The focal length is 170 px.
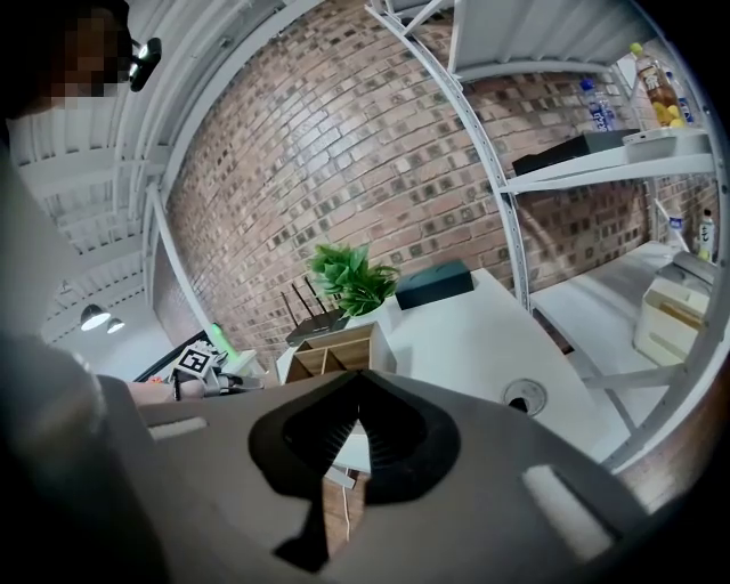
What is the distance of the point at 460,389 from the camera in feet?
0.75

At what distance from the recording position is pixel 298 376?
0.32m

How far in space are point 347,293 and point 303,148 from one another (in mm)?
641

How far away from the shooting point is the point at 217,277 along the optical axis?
108.1 centimetres

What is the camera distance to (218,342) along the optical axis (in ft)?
3.99

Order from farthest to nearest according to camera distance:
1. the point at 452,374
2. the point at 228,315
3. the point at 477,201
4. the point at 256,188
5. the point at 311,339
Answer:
the point at 228,315
the point at 256,188
the point at 477,201
the point at 311,339
the point at 452,374

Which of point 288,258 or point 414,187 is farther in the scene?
point 288,258

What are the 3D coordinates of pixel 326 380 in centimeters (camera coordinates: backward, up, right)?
(-9.3, -5.4, -2.2)

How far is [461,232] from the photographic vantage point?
1.766 ft

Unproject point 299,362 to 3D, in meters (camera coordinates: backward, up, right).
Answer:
(-0.344, -0.160, -0.141)

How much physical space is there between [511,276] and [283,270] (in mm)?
1018

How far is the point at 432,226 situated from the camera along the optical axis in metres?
0.56

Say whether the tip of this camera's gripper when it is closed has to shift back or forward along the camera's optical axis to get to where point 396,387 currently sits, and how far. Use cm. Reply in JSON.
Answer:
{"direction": "back", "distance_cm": 2.6}

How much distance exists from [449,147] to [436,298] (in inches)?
19.77

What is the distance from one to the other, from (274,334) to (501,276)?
1.30m

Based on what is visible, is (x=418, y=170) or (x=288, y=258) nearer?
(x=418, y=170)

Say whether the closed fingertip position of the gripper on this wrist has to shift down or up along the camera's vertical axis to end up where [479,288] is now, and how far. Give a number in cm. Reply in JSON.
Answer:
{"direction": "up", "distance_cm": 5.4}

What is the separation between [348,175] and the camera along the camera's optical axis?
0.58 metres

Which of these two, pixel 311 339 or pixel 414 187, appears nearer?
pixel 311 339

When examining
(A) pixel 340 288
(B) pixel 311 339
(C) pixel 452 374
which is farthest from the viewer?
(A) pixel 340 288

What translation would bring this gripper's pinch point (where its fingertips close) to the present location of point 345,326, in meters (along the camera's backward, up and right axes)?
(-0.527, -0.092, -0.066)

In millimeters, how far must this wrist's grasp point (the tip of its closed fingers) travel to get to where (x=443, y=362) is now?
259

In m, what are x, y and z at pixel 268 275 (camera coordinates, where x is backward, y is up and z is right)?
(-0.890, 0.071, -0.535)

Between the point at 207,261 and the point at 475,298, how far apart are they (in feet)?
5.49

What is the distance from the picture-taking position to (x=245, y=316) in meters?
1.13

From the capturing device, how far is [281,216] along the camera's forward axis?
72.5cm

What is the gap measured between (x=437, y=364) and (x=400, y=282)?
35.2 centimetres
